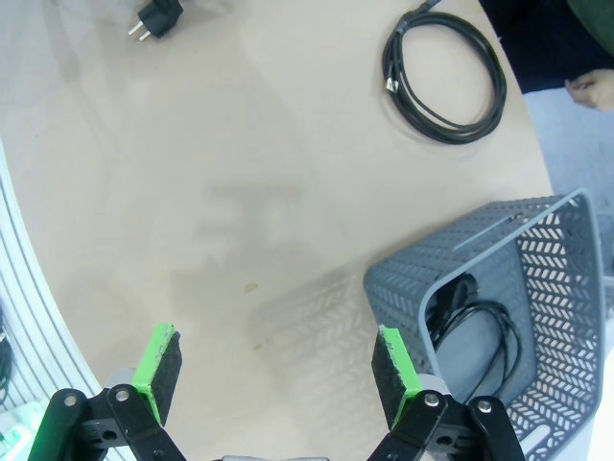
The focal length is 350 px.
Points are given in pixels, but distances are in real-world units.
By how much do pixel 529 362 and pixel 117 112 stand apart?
58.1cm

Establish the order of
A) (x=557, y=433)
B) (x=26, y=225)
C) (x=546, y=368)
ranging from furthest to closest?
(x=546, y=368) → (x=557, y=433) → (x=26, y=225)

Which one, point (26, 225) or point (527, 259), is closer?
point (26, 225)

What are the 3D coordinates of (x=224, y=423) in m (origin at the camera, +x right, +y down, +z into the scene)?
(-0.086, 0.191, 0.319)

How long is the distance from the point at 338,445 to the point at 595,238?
13.89 inches

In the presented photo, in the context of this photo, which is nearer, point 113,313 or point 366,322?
point 113,313

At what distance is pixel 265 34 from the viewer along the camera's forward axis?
300 mm

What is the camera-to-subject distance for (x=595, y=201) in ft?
5.08

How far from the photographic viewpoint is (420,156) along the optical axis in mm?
343

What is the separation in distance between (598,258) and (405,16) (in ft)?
1.07

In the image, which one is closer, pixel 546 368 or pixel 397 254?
pixel 397 254

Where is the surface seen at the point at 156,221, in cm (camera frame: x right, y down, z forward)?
(-13.5, -1.5, 29.4)

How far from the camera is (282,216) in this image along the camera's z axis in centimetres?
31.8

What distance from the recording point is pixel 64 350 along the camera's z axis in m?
0.28

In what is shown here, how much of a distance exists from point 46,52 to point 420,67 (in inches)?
15.96

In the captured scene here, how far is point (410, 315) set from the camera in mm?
235

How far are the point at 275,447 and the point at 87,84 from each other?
422 mm

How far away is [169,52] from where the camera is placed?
28.3 cm

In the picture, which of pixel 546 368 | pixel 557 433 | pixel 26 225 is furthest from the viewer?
pixel 546 368

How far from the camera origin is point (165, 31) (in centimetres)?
27.4

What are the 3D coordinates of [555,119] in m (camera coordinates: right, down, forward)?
(1.333, -0.633, 1.455)

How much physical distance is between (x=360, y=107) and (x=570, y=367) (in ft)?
1.36

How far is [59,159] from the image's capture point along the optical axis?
0.27 metres
